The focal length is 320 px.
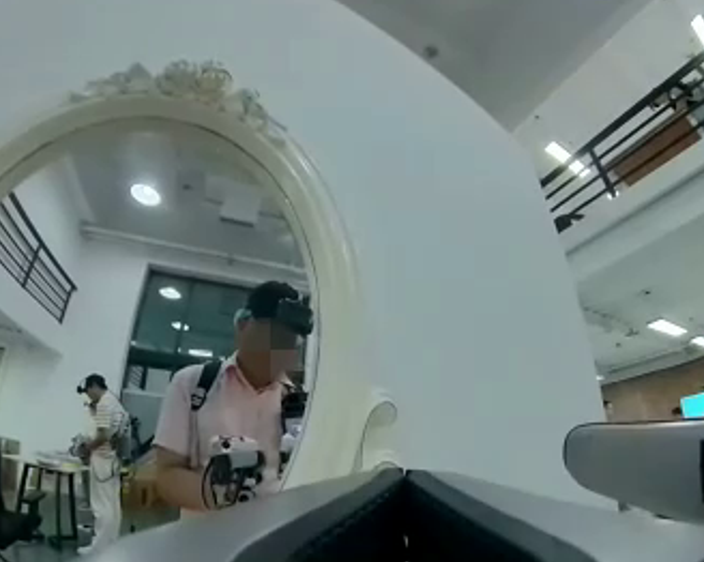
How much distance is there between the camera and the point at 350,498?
0.081m

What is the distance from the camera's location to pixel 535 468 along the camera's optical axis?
408mm

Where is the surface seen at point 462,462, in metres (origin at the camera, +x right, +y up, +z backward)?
(0.138, -0.234, -0.362)

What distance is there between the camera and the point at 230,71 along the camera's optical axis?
44.2cm

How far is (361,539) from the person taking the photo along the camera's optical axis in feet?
0.238

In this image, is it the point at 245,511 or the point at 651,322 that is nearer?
the point at 245,511

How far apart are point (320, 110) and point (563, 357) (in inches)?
26.61

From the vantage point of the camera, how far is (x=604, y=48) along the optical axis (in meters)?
2.922

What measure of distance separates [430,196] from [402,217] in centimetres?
10.5

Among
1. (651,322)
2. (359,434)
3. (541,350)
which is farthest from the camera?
(651,322)

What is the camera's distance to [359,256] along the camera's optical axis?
1.447 feet

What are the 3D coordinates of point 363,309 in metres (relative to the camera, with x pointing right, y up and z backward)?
(0.013, -0.034, -0.378)

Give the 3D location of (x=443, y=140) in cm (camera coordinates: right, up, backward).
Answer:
(20.8, 33.8, -72.4)

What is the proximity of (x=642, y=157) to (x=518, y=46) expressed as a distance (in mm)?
2329

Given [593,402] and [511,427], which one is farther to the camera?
[593,402]

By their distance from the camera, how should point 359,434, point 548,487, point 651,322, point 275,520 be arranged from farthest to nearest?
point 651,322 → point 548,487 → point 359,434 → point 275,520

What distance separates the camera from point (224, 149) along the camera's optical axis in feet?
1.460

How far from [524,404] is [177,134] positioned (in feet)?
2.209

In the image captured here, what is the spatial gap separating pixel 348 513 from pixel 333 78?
29.04 inches

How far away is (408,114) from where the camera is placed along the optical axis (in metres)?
0.702

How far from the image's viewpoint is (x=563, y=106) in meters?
3.714

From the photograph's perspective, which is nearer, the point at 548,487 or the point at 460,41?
the point at 548,487

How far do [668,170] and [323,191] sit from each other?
2.815m
